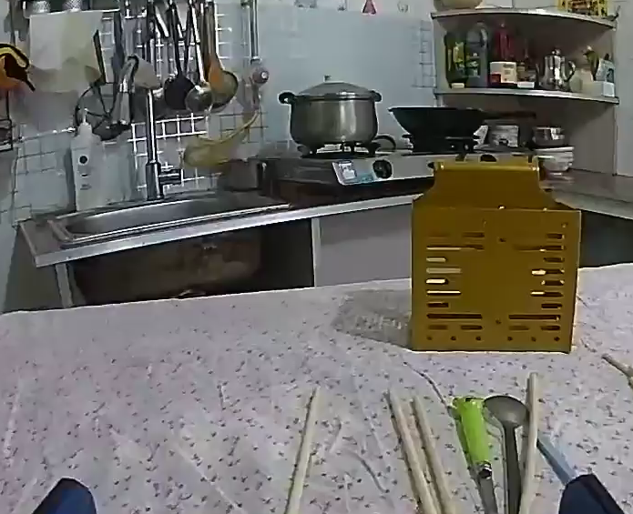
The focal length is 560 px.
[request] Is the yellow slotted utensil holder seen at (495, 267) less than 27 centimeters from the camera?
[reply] No.
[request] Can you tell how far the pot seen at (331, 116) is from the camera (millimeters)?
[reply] Approximately 1505 millimeters.
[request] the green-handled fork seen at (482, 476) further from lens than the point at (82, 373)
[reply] No.
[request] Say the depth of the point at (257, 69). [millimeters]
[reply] Approximately 1694 millimeters.
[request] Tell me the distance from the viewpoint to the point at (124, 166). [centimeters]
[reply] Approximately 155.9 centimeters.
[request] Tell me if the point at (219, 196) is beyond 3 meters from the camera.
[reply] No.
